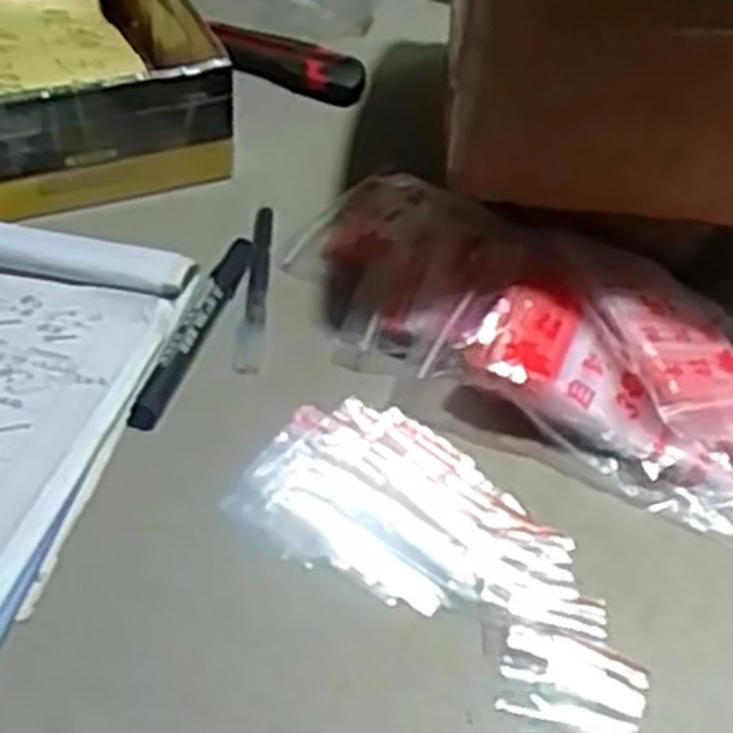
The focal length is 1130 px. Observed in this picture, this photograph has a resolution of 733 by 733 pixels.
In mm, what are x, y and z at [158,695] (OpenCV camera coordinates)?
(-77, 122, 416)

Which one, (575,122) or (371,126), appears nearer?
(575,122)

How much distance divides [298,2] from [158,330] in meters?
0.37

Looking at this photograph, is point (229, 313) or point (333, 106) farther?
point (333, 106)

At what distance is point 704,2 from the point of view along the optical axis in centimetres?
45.7

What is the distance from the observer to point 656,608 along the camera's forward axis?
46.3cm

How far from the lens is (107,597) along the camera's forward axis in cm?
44.7

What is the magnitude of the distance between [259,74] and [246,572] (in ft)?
1.29

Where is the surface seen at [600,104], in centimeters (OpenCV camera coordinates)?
(10.4, -11.7, 50.7)

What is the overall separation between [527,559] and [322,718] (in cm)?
11.1

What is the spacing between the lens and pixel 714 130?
1.675 feet

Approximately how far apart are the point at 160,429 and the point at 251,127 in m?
0.28

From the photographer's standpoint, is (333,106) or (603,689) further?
(333,106)

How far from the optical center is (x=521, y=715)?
420 mm

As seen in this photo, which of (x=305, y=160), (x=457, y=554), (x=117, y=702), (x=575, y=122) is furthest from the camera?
(x=305, y=160)

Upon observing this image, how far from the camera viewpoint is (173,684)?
0.42 metres

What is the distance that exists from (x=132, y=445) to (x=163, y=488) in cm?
3.1

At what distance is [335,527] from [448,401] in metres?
0.09

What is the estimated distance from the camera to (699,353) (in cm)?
52.4

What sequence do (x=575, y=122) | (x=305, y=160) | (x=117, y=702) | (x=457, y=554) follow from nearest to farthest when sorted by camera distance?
(x=117, y=702), (x=457, y=554), (x=575, y=122), (x=305, y=160)

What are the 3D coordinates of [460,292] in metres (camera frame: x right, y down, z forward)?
(0.046, -0.036, 0.550)

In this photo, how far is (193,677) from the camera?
0.42 metres

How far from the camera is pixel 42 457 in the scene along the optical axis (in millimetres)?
479
